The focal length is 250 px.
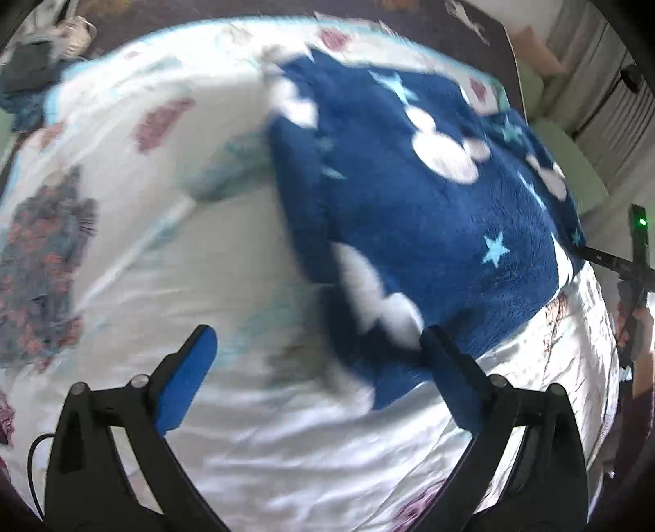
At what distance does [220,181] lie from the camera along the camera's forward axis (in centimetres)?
20.5

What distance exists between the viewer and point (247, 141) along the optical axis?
0.228 meters

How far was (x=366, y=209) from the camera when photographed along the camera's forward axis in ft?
0.440

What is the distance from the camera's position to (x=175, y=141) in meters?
0.247

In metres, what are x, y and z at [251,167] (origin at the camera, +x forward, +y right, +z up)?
(0.208, -0.059, 0.082)

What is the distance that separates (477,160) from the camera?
169mm

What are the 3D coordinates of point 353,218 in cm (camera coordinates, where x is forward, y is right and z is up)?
(13.4, 1.9, 2.2)

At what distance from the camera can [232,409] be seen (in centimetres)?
11.8

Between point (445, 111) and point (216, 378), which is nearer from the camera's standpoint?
point (216, 378)

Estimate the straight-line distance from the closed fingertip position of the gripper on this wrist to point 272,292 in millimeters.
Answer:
39

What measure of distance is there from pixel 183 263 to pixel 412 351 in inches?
6.41

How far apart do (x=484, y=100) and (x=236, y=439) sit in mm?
1061

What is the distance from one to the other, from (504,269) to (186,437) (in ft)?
0.760

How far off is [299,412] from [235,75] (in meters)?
0.522

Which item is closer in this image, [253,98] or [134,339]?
[134,339]

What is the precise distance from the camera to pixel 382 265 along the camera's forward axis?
0.410 ft

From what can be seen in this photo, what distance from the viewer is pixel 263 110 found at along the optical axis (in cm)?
25.6

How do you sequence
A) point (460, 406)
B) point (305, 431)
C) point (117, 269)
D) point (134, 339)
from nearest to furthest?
point (460, 406), point (305, 431), point (134, 339), point (117, 269)

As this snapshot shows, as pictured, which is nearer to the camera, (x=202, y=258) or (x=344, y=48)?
(x=202, y=258)

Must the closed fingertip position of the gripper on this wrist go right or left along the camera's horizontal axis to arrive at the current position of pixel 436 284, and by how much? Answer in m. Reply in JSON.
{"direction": "right", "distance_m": 0.065}

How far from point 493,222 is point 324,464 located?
186 millimetres

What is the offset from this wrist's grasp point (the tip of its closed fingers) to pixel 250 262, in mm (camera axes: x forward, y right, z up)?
(34, -44, 33)

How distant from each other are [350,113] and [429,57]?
73.4 cm

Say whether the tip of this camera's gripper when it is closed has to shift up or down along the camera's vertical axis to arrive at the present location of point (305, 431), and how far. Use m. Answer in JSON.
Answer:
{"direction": "down", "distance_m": 0.057}

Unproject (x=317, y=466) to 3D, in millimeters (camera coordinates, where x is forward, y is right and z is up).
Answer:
(103, 0, -113)

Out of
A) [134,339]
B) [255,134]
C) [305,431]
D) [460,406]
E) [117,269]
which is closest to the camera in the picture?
[460,406]

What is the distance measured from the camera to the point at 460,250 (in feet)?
0.435
